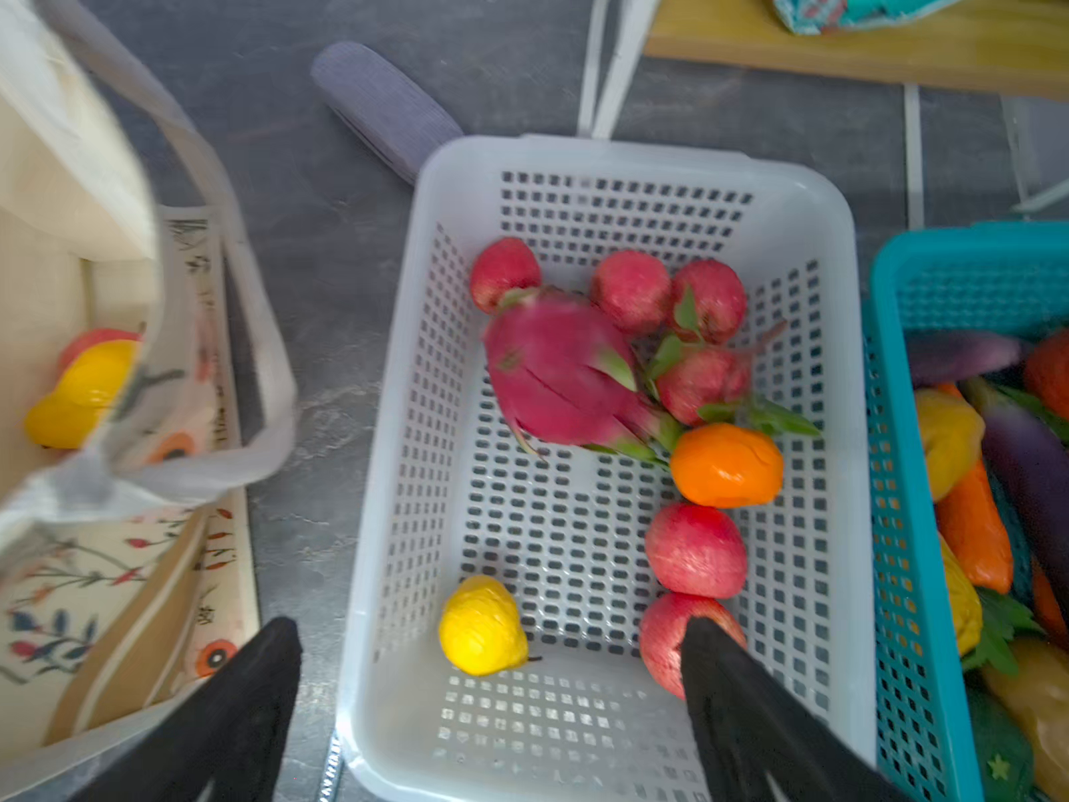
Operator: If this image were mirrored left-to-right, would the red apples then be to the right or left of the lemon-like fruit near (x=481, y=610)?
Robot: Left.
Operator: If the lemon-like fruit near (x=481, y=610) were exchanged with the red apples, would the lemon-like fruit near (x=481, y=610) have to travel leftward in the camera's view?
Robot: No.
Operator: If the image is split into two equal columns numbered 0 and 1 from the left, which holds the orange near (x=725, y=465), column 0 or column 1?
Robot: Column 1.
